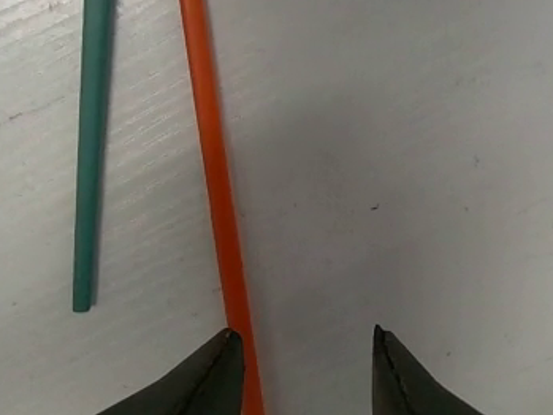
| farther target (point (194, 384), point (224, 292)) | point (224, 292) |
| camera-to-point (278, 304) distance | 160 millimeters |
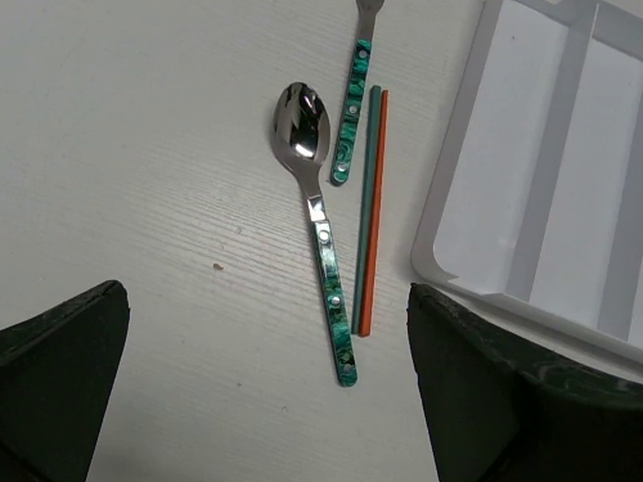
| farther target (point (324, 387), point (116, 309)) | point (324, 387) |
| camera-to-point (489, 131) distance | 413 millimeters |
